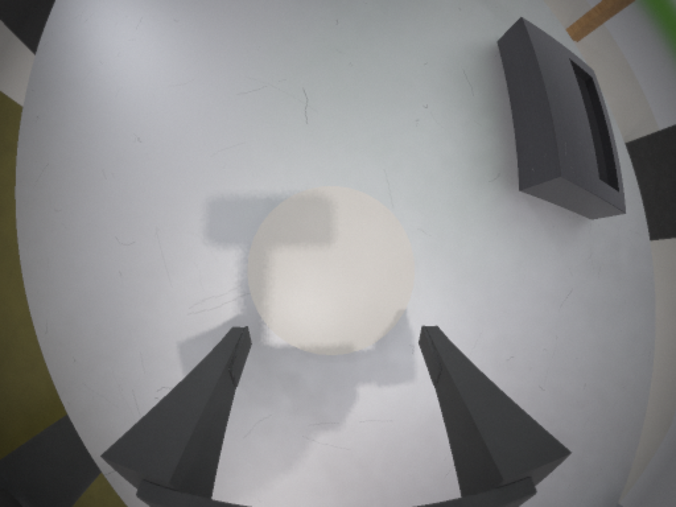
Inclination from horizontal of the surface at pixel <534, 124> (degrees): 90
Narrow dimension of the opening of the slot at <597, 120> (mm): 39
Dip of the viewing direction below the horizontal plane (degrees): 80
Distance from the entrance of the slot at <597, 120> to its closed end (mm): 11
